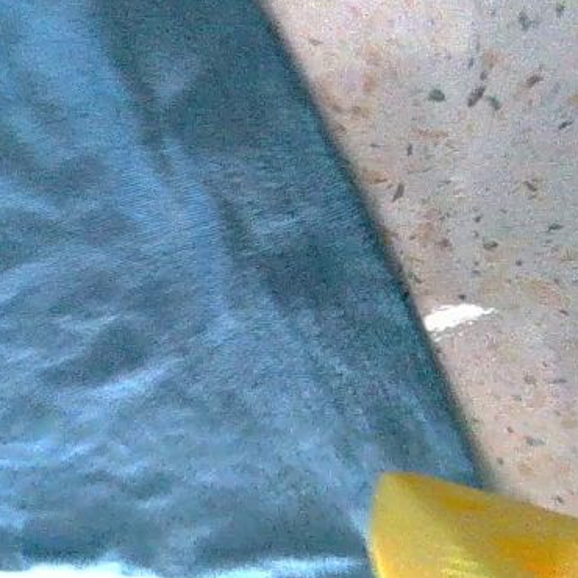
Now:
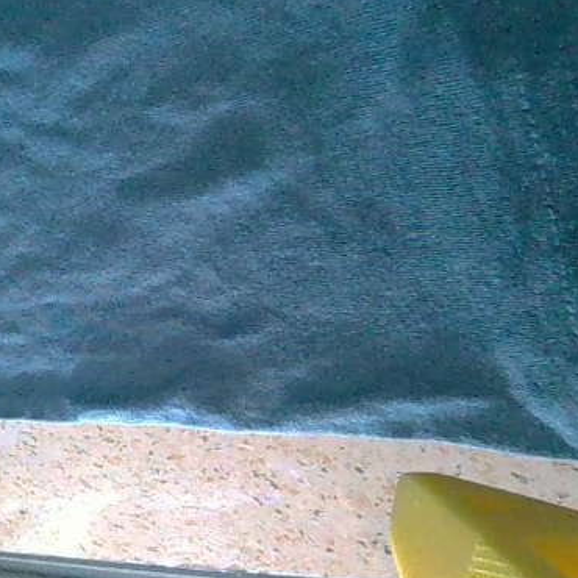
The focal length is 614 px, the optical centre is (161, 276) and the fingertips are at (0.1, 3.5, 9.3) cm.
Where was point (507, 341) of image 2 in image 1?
[357, 509]
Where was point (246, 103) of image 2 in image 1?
[125, 318]
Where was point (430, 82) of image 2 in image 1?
[249, 310]
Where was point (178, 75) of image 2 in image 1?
[74, 295]
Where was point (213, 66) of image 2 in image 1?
[97, 289]
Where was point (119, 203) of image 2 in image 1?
[42, 388]
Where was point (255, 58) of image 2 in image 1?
[126, 286]
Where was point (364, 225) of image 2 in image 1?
[230, 412]
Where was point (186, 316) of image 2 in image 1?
[108, 480]
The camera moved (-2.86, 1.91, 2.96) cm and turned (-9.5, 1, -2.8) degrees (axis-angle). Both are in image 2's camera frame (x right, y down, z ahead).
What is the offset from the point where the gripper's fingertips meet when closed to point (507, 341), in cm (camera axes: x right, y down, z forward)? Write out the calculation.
In image 1: (357, 509)
Lens distortion: small
With the camera's turn undone = (357, 509) rotated by (9.5, -1, 2.8) degrees = (328, 406)
Parallax in x = 328 − 507 = -179 px
Pixels from centre = 328 − 161 = 167 px
Depth = (focal length × move right − pixels from centre × move ahead) / parallax = (614 × (-2.86) − 167 × 2.96) / (-179) = (-1756.04 − 494.32) / (-179) = -2250.36 / (-179) = 12.6 cm
Right of the camera = (x − centre x) × depth / focal length = (507 − 161) × 12.6 / 614 = 7.1 cm
Down from the camera = (y − centre y) × depth / focal length = (341 − 276) × 12.6 / 614 = 1.3 cm
From the fingertips = (right, down, depth) − fingertips = (7.1, 1.3, 12.6) − (0.1, 3.5, 9.3) = (7.0, -2.2, 3.3) cm
If I closed now, would that point be between the fingertips? no
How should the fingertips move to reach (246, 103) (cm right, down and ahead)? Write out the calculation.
In image 1: (125, 318)
Lens distortion: small
With the camera's turn undone = (125, 318) rotated by (9.5, -1, 2.8) degrees = (115, 214)
Parallax in x = 115 − 246 = -131 px
Pixels from centre = 115 − 161 = -46 px
Depth = (focal length × move right − pixels from centre × move ahead) / parallax = (614 × (-2.86) − (-46) × 2.96) / (-131) = (-1756.04 − (-136.16)) / (-131) = -1619.88 / (-131) = 12.4 cm
Right of the camera = (x − centre x) × depth / focal length = (246 − 161) × 12.4 / 614 = 1.7 cm
Down from the camera = (y − centre y) × depth / focal length = (103 − 276) × 12.4 / 614 = -3.5 cm
From the fingertips = (right, down, depth) − fingertips = (1.7, -3.5, 12.4) − (0.1, 3.5, 9.3) = (1.6, -7.0, 3.1) cm
If I closed now, would that point be between the fingertips? no
